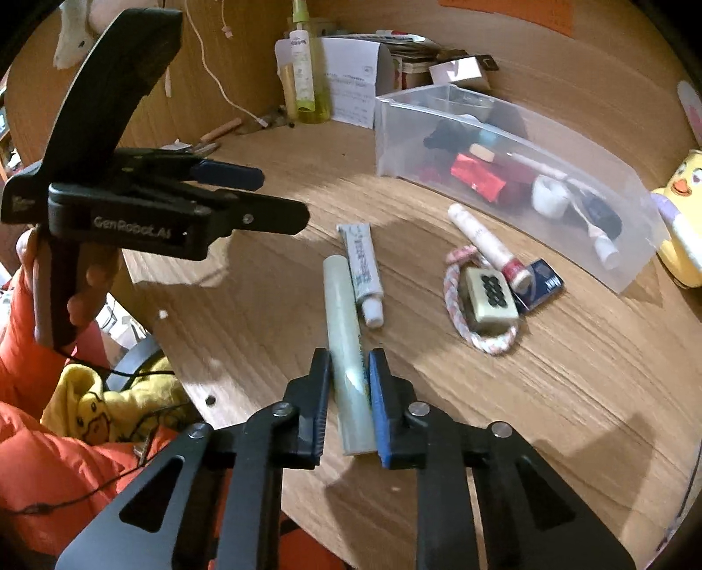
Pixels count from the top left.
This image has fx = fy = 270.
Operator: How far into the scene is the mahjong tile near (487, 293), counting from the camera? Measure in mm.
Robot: 129mm
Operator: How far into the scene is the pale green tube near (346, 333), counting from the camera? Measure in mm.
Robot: 124mm
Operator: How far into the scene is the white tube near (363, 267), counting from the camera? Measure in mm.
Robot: 149mm
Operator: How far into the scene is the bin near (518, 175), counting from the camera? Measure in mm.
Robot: 153mm
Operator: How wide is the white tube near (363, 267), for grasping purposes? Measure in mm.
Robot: 15mm
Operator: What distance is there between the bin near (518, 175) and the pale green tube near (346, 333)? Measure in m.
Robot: 0.164m
